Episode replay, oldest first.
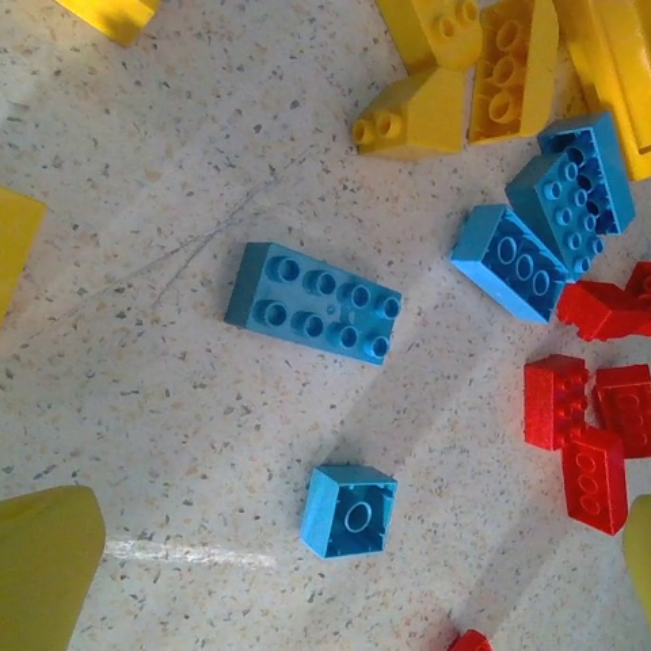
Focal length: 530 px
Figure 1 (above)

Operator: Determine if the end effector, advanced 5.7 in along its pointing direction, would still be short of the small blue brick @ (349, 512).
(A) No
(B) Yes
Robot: (A)
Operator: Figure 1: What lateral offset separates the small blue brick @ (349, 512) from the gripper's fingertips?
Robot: left: 0.2 in
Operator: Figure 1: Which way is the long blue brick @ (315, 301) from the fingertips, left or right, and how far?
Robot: left: 0.7 in
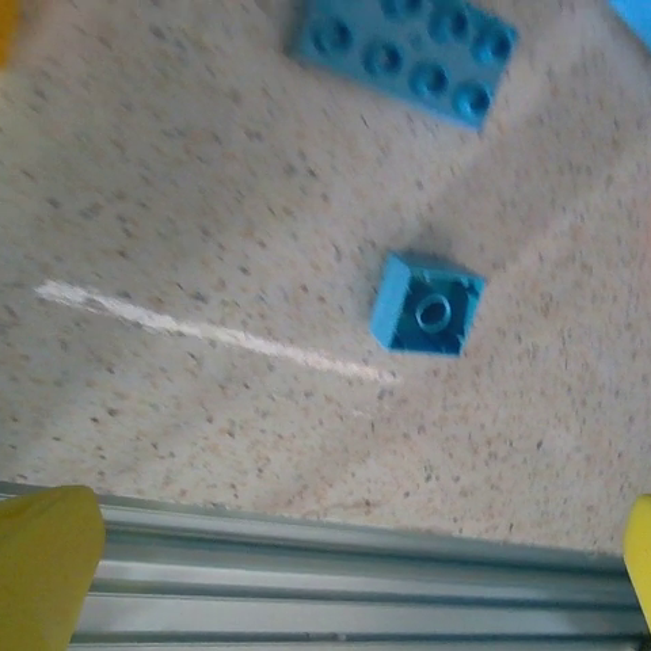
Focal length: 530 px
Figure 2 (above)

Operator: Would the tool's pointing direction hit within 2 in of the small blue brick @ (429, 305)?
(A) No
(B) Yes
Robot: (B)
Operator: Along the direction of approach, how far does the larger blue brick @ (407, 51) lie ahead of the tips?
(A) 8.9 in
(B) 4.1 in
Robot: (B)
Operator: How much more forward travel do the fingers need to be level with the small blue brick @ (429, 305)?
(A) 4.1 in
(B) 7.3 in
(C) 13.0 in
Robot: (A)
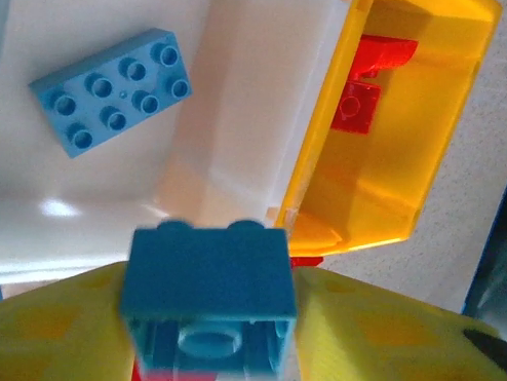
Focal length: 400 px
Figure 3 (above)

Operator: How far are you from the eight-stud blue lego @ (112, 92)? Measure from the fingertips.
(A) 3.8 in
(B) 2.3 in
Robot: (A)
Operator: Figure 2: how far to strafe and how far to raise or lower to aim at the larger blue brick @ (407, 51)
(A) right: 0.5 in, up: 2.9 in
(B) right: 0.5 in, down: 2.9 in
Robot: (A)
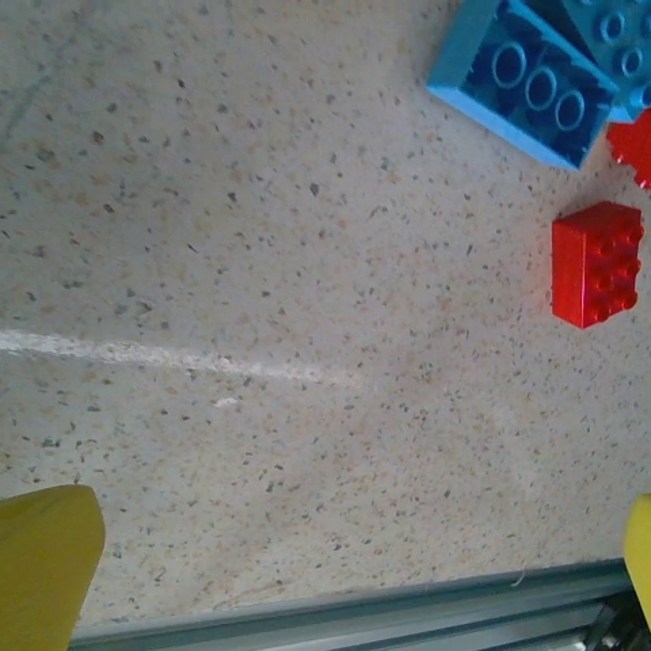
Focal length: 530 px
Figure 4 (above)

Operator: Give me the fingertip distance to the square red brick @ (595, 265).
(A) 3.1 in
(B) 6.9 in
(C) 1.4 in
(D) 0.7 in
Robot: (B)
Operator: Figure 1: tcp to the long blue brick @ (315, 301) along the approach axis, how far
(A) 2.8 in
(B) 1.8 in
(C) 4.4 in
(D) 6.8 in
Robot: (C)
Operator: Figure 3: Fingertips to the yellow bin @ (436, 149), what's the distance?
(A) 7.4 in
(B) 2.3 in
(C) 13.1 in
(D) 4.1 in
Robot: (A)
